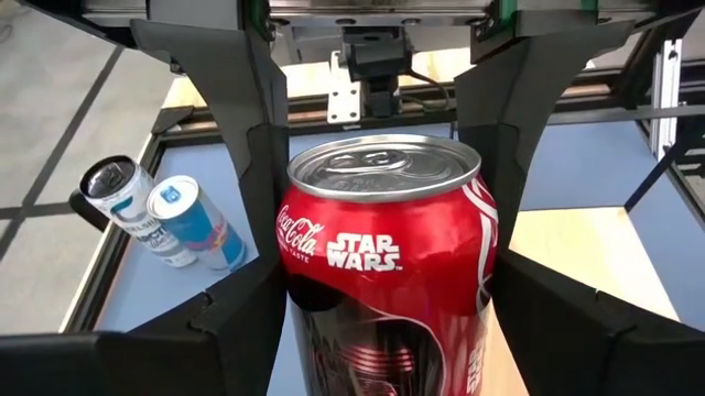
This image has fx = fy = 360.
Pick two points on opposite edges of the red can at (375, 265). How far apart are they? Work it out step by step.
True size ≈ 5.1 cm
Edge pixels: (285, 265), (491, 265)
Apparent size = 491 - 285 = 206 px
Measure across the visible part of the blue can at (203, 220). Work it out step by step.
True size ≈ 5.1 cm
Edge pixels: (182, 242), (216, 208)
Apparent size = sqrt((216 - 182)^2 + (242 - 208)^2) = 48 px
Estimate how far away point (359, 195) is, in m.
0.082
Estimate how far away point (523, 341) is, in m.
0.087
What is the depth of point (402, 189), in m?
0.082
